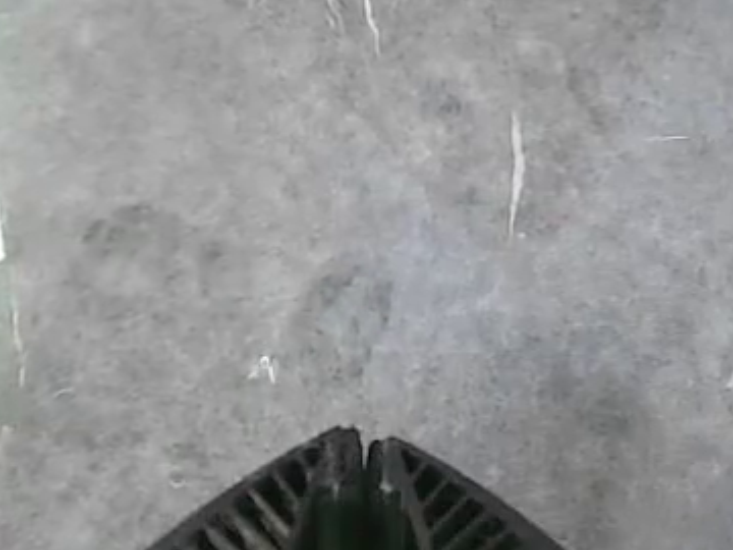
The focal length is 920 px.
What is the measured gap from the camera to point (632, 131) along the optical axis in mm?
188

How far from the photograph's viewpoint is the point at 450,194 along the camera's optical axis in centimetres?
19.0

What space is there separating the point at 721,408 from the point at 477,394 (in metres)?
0.044

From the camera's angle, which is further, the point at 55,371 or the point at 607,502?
the point at 55,371

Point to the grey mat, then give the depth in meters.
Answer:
(683, 229), 0.179 meters

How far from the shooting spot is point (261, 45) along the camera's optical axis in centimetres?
21.2

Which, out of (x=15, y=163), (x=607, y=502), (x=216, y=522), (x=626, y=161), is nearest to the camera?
(x=216, y=522)

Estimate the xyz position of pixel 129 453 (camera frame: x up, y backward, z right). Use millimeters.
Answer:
(-35, -181, -46)

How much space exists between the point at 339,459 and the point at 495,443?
0.176 feet

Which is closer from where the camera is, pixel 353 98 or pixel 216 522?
pixel 216 522

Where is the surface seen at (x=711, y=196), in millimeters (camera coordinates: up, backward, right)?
(15, -180, 68)

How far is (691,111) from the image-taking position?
188 mm

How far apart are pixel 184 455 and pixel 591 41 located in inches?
4.74

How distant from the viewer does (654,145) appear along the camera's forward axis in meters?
0.186

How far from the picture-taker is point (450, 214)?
188mm

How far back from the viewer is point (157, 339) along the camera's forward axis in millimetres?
189

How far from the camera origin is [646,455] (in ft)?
0.536

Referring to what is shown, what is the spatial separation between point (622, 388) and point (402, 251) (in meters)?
0.051
